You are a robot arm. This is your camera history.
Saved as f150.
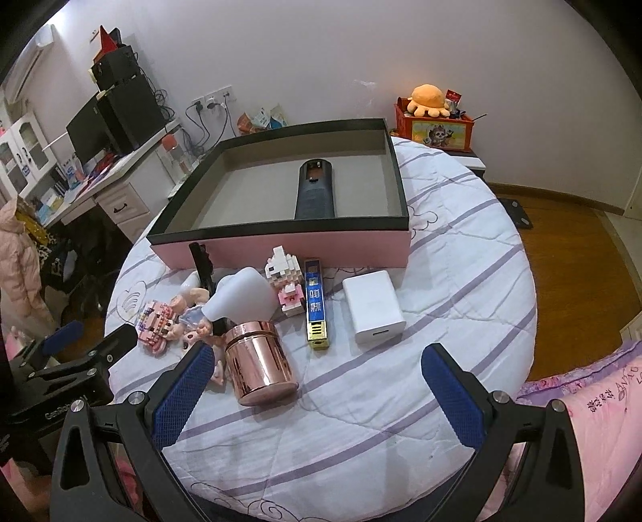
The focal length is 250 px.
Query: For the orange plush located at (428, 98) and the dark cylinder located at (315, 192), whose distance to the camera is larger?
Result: orange plush
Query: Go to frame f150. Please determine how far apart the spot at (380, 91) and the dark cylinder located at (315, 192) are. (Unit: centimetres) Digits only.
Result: 101.3
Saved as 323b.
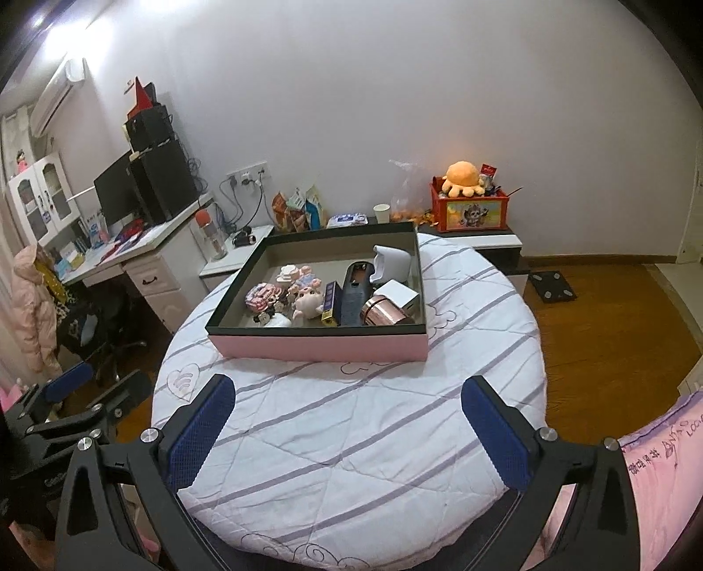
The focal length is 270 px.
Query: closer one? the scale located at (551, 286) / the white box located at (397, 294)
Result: white box
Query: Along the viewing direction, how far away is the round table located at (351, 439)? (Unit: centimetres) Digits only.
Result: 24.2
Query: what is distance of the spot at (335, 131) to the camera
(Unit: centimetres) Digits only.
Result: 105.6
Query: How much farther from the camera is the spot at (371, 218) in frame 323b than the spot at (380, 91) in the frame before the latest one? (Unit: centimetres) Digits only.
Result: 39.9
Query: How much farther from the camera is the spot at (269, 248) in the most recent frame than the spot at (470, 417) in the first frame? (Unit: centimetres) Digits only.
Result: 44.1
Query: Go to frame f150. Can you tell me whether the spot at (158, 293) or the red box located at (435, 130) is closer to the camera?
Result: spot at (158, 293)
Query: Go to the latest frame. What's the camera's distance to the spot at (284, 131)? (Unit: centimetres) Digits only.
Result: 106.3
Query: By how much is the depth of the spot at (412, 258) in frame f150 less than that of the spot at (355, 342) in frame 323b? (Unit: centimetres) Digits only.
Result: 7.0
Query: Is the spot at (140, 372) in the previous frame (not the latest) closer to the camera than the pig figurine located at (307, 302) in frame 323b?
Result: Yes
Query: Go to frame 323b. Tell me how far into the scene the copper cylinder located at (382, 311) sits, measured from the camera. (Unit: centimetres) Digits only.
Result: 30.6
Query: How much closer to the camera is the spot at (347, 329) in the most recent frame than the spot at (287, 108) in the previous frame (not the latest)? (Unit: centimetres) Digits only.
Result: 72.9
